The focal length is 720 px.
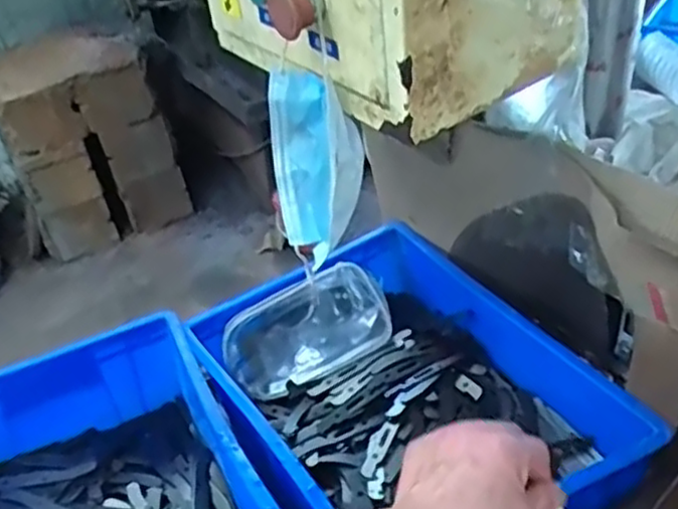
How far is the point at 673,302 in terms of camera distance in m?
0.564

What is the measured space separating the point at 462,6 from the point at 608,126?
11.40 inches

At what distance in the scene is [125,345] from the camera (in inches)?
32.18

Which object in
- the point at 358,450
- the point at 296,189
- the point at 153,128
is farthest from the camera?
the point at 153,128

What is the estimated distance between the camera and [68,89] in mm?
1923

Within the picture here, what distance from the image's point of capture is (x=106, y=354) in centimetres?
81.2

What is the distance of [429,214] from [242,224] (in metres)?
1.467

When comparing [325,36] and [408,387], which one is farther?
[408,387]

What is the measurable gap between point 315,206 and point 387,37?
16.9 centimetres

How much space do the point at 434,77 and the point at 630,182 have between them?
200 millimetres

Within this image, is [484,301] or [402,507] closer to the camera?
[402,507]

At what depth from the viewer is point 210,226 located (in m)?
2.225

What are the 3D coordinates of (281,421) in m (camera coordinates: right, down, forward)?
(-0.061, 0.178, 0.762)

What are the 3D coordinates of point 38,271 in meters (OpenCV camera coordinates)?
(-0.877, 0.048, 2.091)

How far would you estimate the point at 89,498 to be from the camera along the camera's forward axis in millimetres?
743

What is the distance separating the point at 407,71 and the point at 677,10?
2.472ft

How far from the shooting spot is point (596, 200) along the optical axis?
59.7cm

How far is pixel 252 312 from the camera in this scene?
2.705ft

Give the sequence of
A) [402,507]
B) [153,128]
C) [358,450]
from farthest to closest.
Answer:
[153,128], [358,450], [402,507]

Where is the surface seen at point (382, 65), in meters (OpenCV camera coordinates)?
(0.031, -0.135, 0.511)

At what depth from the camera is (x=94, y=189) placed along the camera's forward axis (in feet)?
6.791

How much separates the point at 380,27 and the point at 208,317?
438mm

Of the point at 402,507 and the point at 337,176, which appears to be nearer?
the point at 402,507
